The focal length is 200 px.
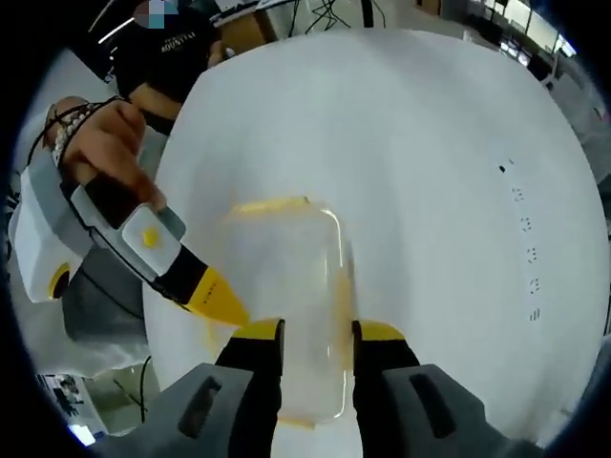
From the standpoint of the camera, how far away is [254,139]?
0.856 ft

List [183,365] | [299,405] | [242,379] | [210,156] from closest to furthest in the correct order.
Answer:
[242,379] → [299,405] → [183,365] → [210,156]

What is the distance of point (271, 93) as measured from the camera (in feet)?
0.933

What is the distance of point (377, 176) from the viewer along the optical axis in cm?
21.1

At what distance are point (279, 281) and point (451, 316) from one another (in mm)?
187

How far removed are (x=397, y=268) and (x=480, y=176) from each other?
16.8 cm

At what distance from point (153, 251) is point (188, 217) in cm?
21.9

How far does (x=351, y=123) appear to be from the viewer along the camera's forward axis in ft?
0.770

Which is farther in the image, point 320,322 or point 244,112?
point 244,112

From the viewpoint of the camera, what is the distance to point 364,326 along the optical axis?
90mm

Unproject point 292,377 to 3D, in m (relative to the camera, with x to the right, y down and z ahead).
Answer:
(-0.023, 0.158, 0.178)

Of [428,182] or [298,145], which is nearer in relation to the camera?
[428,182]

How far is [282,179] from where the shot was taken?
0.234m

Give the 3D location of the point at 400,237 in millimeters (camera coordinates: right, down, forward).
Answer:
(88, 5, 192)

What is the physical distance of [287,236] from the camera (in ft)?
0.708

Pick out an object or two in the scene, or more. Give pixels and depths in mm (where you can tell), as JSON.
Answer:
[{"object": "side latch", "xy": [343, 301], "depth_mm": 189}, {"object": "white table", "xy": [430, 173], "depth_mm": 199}, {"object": "clear plastic food container", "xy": [283, 305]}]

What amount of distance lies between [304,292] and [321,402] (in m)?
0.132

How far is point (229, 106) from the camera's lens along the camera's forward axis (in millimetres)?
301
